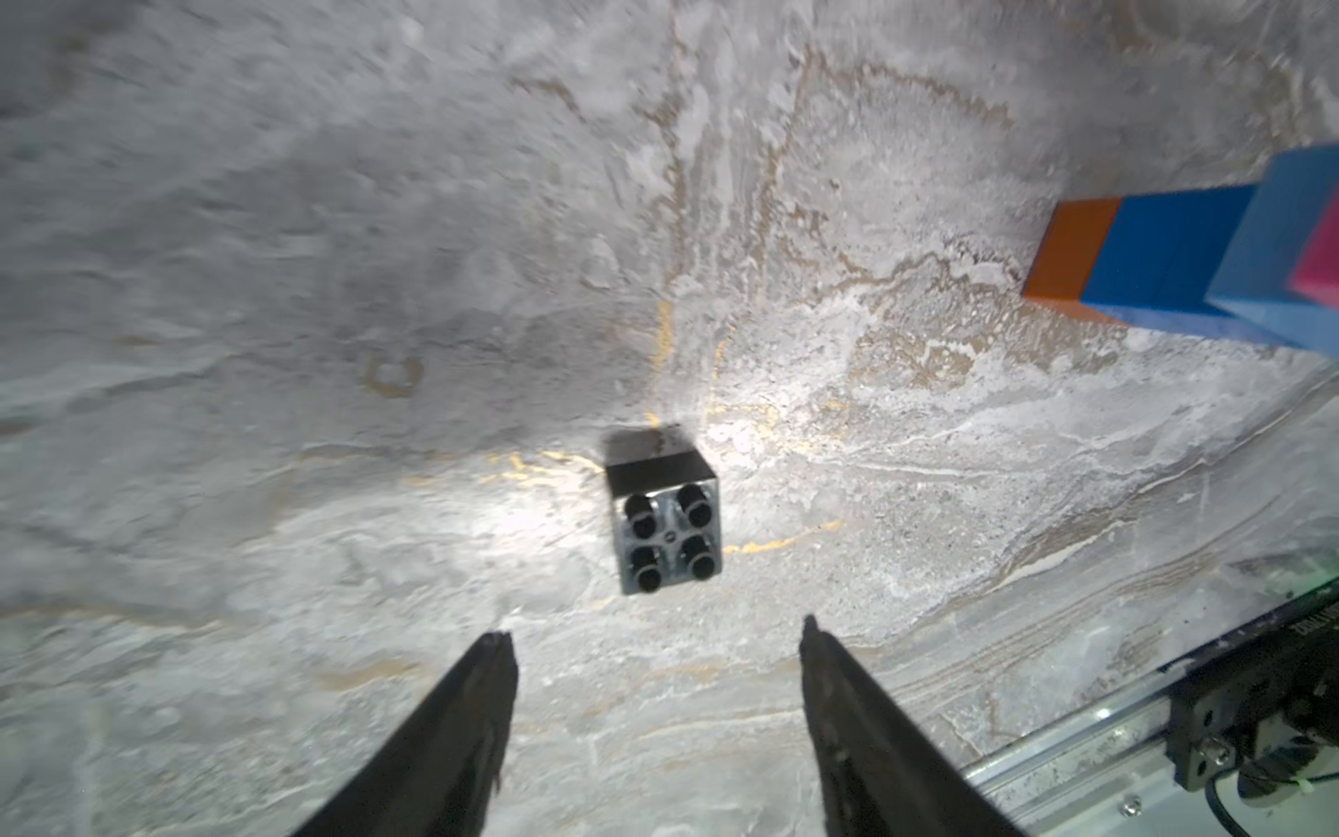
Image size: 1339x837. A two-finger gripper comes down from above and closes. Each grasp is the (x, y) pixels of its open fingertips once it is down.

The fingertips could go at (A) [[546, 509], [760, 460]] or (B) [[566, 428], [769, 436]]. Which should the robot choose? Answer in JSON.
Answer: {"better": "A", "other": "slips"}

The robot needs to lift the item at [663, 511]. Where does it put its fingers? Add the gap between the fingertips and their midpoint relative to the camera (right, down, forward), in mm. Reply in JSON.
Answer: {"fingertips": [[575, 525], [738, 499]], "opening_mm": 53, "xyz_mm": [0, 34, 148]}

